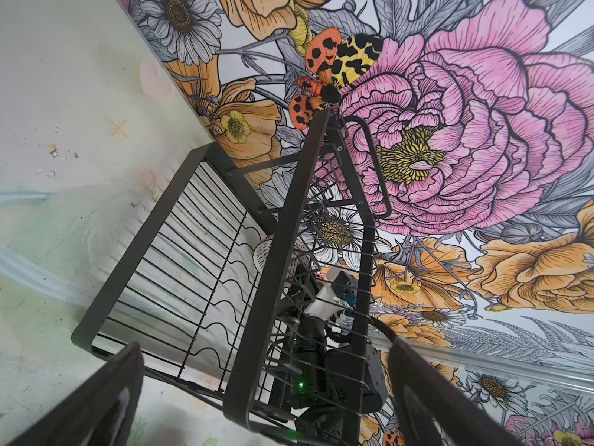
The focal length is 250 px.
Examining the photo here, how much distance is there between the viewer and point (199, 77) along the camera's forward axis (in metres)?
0.380

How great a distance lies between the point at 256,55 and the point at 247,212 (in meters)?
0.266

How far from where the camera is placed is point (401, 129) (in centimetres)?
36.9

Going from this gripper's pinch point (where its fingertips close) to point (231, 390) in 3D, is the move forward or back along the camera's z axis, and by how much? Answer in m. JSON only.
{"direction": "forward", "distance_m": 0.069}

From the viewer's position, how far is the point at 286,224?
0.219m

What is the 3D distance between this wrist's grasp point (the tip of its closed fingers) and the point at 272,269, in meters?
0.109

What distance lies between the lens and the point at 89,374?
26.0 cm

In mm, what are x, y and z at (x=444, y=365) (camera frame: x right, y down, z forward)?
(452, 414, 858)

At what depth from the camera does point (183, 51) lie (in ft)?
1.162

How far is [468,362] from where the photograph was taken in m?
0.832

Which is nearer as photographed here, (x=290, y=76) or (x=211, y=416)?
(x=290, y=76)

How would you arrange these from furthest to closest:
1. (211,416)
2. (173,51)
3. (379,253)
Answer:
1. (379,253)
2. (211,416)
3. (173,51)

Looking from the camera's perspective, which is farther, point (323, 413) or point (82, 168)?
point (323, 413)

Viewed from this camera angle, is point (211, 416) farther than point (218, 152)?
Yes

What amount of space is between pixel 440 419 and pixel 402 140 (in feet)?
1.181

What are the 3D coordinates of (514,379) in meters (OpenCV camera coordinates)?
(0.592, 0.402, 0.788)

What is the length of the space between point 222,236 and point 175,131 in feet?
0.606

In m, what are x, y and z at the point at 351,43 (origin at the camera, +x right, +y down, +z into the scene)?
(0.062, -0.201, 0.303)

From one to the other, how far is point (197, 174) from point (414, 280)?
0.540 metres

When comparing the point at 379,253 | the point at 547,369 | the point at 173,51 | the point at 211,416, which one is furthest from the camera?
the point at 547,369

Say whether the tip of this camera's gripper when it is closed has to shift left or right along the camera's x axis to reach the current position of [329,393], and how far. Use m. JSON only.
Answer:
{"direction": "right", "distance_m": 0.053}

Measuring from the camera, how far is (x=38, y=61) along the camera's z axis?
225 mm

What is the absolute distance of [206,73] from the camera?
371 millimetres

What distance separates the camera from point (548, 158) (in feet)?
1.169

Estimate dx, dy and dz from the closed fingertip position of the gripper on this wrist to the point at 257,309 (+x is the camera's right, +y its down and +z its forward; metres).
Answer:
(-0.019, 0.013, 0.095)

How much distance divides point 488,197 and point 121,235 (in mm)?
529

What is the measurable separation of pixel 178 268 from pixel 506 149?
1.567ft
